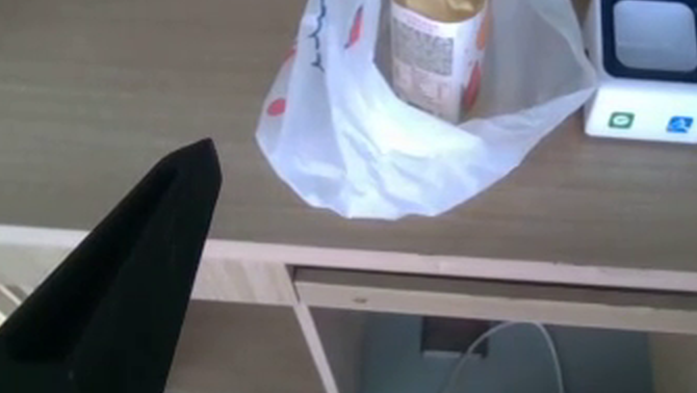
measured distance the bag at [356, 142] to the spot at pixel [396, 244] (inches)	3
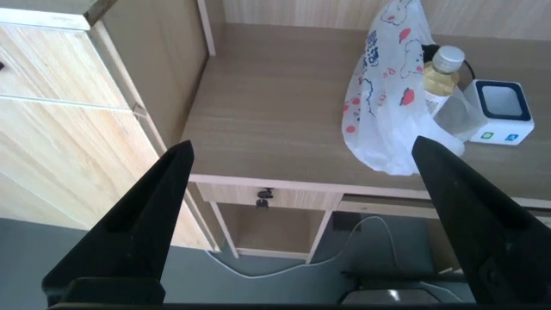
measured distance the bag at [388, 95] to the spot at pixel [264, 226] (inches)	29
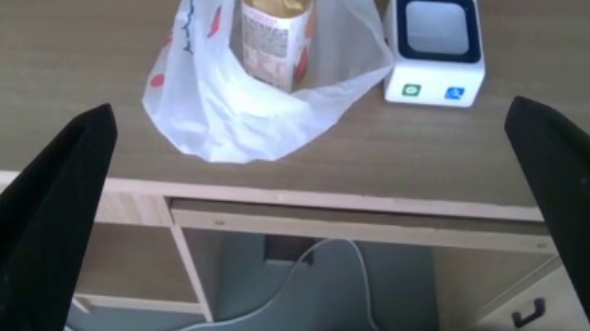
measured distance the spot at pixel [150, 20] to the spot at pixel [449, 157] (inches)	15
